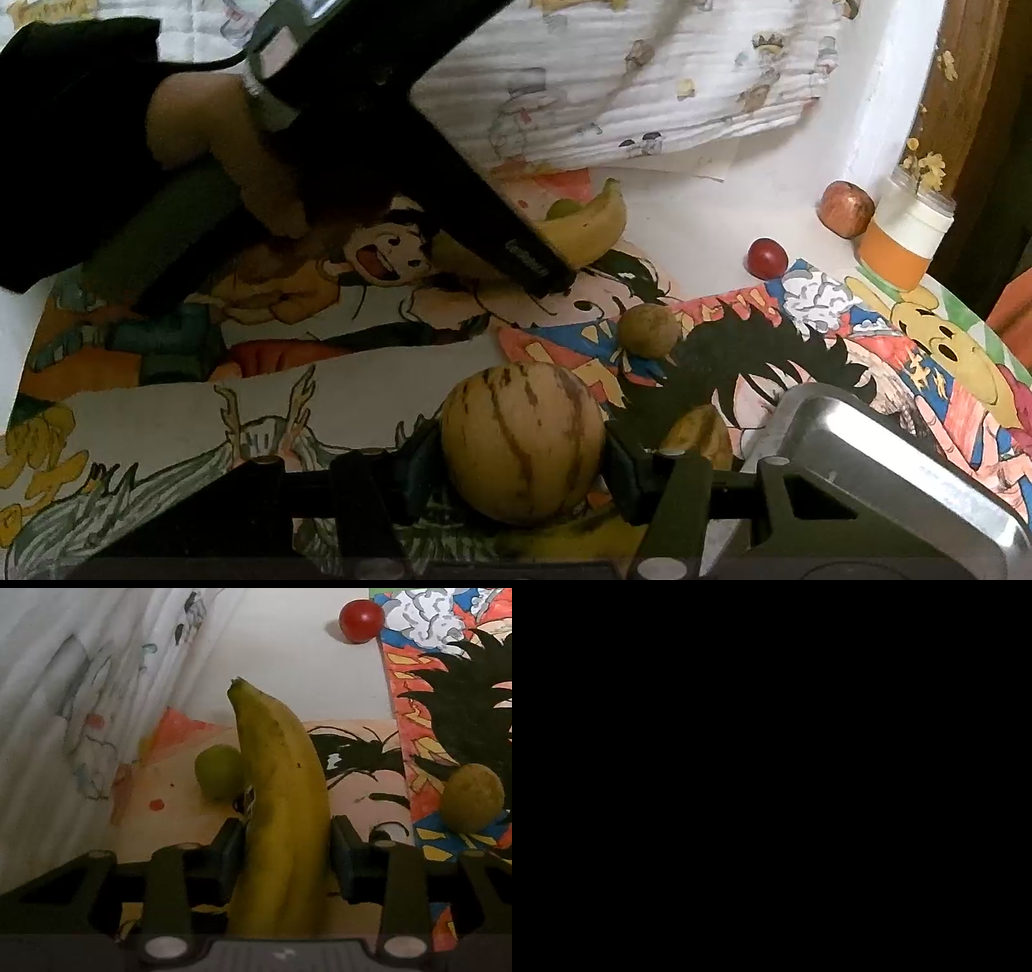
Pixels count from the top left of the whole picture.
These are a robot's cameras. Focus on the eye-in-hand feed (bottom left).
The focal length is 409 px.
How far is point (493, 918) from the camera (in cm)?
6.4
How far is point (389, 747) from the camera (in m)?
0.20
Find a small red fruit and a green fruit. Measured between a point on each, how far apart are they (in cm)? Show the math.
Small red fruit: pixel (360, 621), depth ≈ 26.9 cm
Green fruit: pixel (219, 772), depth ≈ 17.7 cm
Gap across the image ≈ 12.3 cm
Depth gap = 26.9 - 17.7 = 9.2 cm
Straight-line distance = sqrt(gap across the image^2 + depth gap^2) = sqrt(12.3^2 + 9.2^2) = 15.4 cm
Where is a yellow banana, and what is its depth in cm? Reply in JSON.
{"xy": [282, 789], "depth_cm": 13.8}
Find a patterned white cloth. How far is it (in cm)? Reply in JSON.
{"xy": [7, 596], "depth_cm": 8.3}
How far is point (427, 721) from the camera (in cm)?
21.5
